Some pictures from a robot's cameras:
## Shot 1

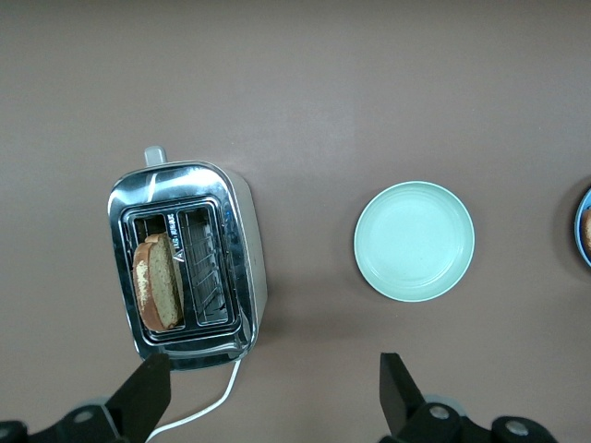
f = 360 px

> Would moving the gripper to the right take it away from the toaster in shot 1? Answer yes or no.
yes
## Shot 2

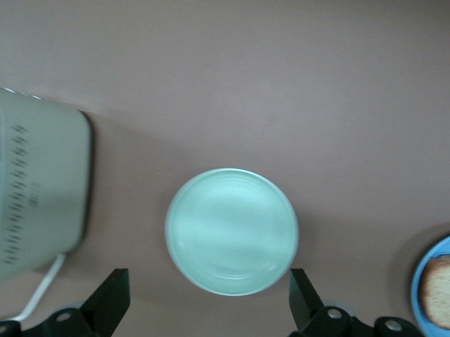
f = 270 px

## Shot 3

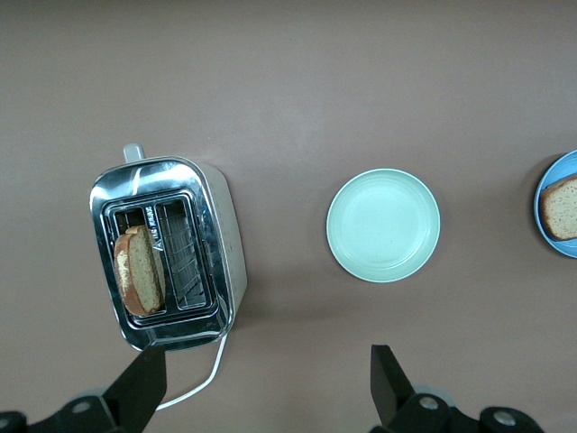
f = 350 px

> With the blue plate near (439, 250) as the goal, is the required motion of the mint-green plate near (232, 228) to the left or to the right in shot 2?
right
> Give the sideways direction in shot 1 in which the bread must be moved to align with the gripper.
right
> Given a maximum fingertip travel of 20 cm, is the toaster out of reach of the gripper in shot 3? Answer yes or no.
yes
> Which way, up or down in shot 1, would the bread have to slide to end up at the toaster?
up
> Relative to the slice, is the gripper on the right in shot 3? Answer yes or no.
yes
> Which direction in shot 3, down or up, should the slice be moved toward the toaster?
up
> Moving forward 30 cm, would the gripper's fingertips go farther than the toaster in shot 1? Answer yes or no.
yes
